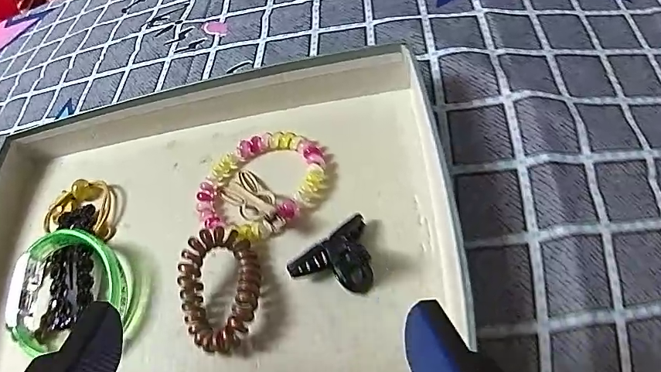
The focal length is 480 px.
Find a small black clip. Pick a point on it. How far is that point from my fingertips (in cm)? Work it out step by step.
Where the fingertips would meet: at (265, 318), depth ≈ 12.9 cm
Small black clip: at (341, 250), depth ≈ 20.5 cm
Ahead = object depth − fingertip depth = 20.5 − 12.9 = 7.6 cm
Right of the fingertips ≈ 3.4 cm
Down from the fingertips ≈ -0.9 cm
Distance = √(ahead² + right² + down²) = √(7.6² + 3.4² + (-0.9)²) = 8.4 cm
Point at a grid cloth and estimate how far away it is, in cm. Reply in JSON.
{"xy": [645, 264], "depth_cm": 16.6}
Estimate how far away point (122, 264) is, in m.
0.26
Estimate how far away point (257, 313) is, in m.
0.22
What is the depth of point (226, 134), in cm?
28.9
